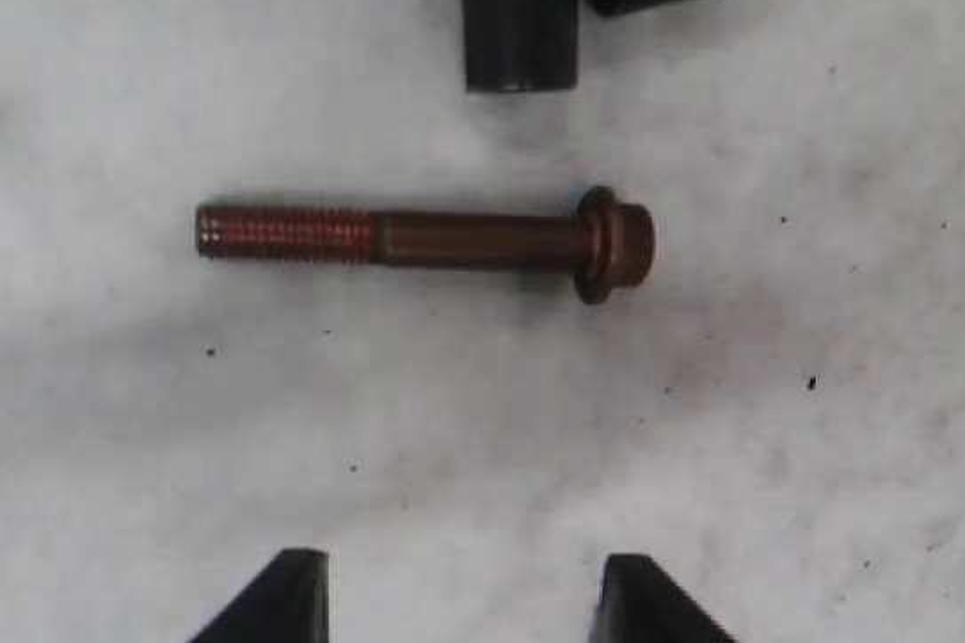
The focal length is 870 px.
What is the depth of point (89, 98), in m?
0.131
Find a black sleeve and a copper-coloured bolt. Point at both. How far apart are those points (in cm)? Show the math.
Black sleeve: at (519, 41), depth ~ 12.9 cm
Copper-coloured bolt: at (418, 237), depth ~ 14.1 cm
Offset across the image ~ 3.1 cm
Depth offset = 14.1 - 12.9 = 1.2 cm
Total distance = sqrt(offset across the image**2 + depth offset**2) = sqrt(3.1**2 + 1.2**2) = 3.3 cm
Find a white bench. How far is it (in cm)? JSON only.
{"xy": [84, 452], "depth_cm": 14.9}
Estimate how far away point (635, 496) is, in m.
0.181
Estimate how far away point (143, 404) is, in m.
0.149
